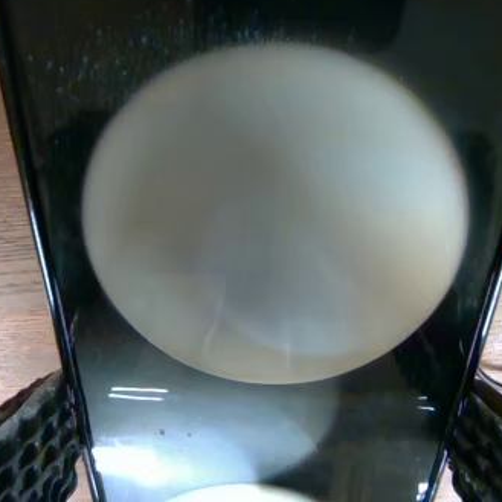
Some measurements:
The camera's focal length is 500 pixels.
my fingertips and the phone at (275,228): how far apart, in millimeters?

40

